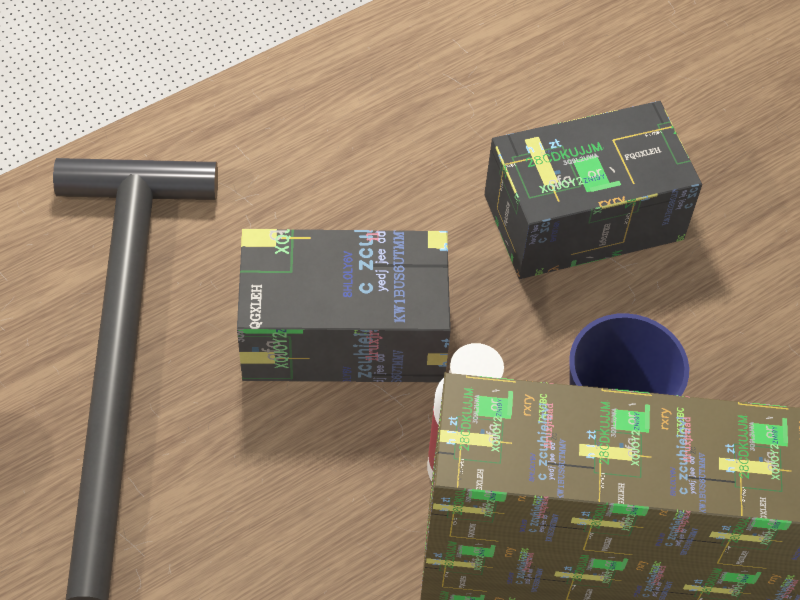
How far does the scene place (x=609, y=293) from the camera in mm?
1048

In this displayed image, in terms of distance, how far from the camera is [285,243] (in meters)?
0.980

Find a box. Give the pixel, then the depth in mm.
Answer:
(590, 189), 1012 mm

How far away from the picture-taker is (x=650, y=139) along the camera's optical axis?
1.036m

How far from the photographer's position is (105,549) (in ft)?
2.995

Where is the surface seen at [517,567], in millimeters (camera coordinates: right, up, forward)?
(66, -149, 863)

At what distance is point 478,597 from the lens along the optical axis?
90.5 centimetres

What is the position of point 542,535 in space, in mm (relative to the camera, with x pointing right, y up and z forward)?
(76, -126, 823)

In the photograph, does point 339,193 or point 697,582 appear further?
point 339,193

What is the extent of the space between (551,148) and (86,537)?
0.392 m

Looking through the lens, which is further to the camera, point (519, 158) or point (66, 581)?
point (519, 158)

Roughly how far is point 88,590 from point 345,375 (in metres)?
0.214

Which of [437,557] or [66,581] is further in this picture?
[66,581]

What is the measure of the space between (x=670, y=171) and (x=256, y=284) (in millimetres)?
285

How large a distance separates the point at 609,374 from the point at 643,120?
0.599 ft

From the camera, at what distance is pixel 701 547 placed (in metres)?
0.817

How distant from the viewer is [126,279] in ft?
3.315

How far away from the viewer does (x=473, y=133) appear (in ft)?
3.667
